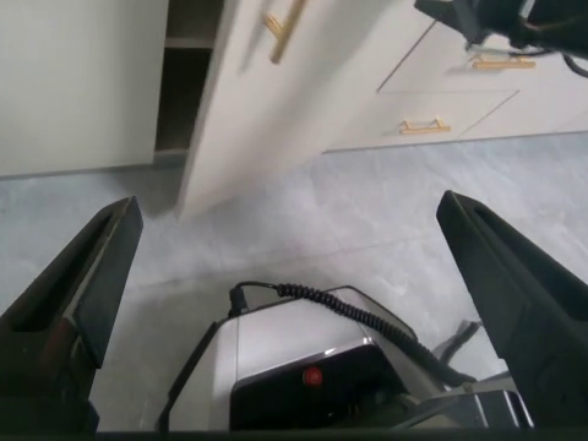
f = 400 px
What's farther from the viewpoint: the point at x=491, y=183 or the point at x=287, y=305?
the point at x=491, y=183
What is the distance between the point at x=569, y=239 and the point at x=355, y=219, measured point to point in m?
~0.760 meters
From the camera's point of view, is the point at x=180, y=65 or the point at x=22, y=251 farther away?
the point at x=180, y=65
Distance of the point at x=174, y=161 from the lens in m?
~0.848 meters
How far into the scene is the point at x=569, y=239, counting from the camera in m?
~1.323 meters
